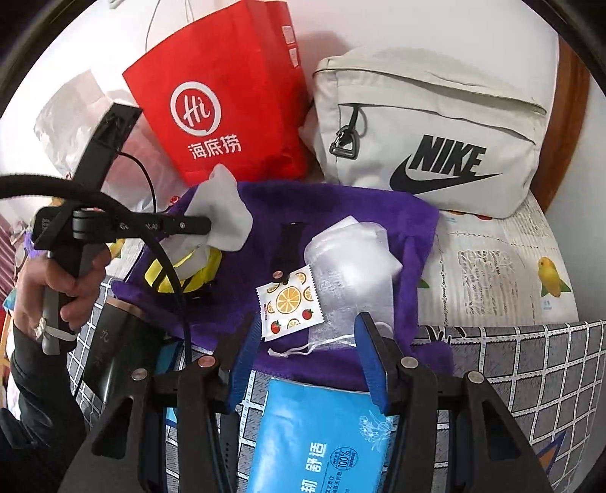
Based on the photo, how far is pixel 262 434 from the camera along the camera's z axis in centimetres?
12.1

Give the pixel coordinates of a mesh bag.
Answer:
[352,266]

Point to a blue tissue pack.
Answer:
(322, 436)

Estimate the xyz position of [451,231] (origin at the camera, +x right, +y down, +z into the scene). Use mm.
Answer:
(177, -33, 247)

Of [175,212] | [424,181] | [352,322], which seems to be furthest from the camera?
[175,212]

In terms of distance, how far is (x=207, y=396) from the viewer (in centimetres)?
6.0

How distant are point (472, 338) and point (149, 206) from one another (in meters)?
0.505

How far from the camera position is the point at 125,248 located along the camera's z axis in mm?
350

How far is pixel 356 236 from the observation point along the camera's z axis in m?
0.206

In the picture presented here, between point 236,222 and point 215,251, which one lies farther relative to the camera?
point 215,251

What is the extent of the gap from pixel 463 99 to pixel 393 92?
85mm

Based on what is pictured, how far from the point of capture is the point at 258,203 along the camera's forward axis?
0.311m

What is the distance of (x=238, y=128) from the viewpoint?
252 millimetres

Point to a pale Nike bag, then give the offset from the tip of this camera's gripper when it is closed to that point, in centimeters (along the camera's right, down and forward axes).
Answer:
[417, 125], offset (11.5, -17.6, 6.9)

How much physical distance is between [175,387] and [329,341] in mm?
139

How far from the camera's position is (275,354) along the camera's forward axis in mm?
175

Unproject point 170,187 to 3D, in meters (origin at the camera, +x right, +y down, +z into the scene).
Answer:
(-0.258, -0.132, 0.368)

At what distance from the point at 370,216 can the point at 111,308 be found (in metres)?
0.323

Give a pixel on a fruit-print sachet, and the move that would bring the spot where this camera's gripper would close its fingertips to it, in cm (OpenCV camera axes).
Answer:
(290, 302), offset (-1.7, 0.4, 8.3)

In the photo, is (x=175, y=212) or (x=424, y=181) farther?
(x=175, y=212)

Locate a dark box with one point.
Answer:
(110,341)

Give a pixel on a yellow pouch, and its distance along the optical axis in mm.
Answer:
(203, 276), 231 mm

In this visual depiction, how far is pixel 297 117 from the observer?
27.3 centimetres
